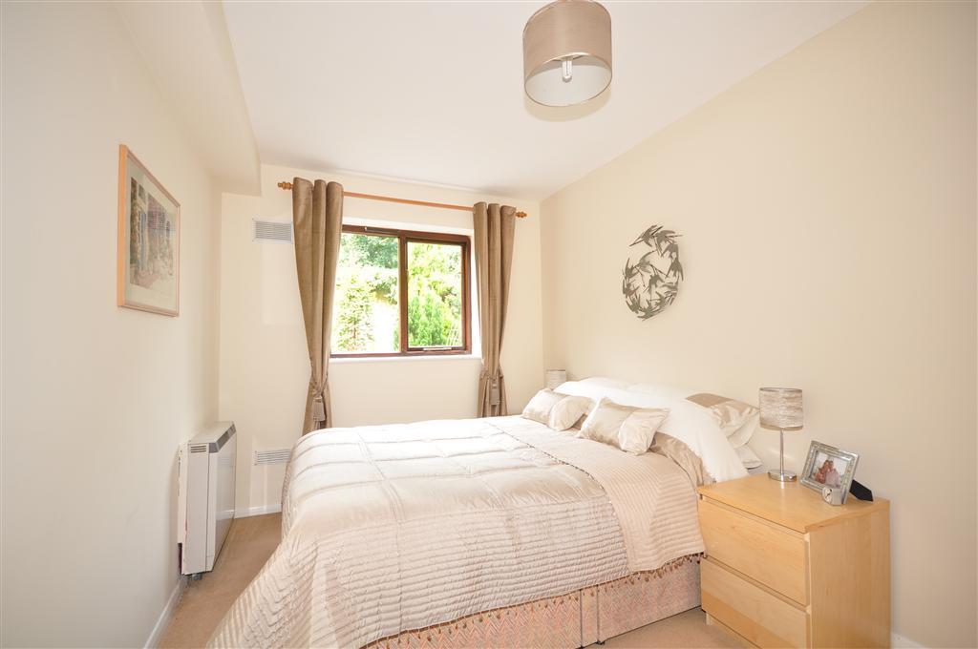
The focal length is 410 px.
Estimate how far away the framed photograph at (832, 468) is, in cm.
155.8
